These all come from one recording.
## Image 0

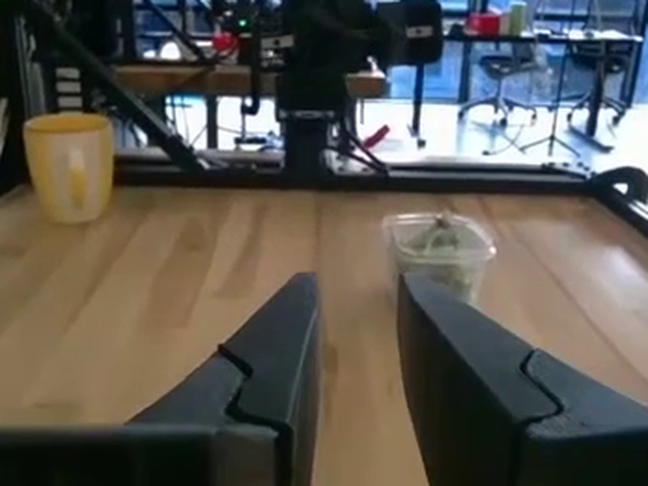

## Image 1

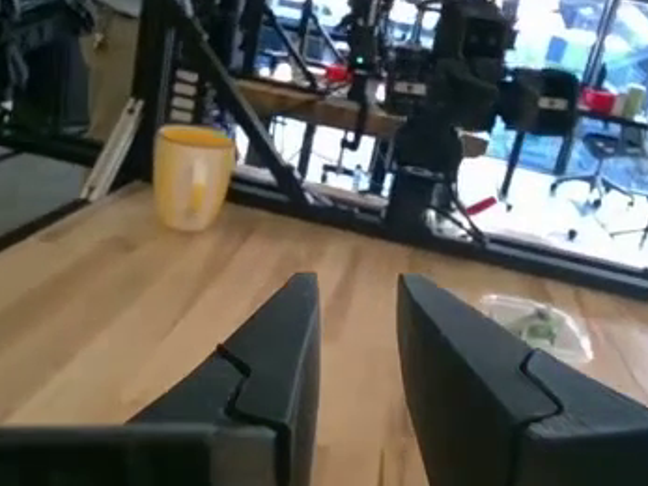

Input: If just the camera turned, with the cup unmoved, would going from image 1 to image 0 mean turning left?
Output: No.
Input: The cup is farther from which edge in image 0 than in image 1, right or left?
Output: Right.
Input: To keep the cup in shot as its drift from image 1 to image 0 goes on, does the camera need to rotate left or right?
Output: Left.
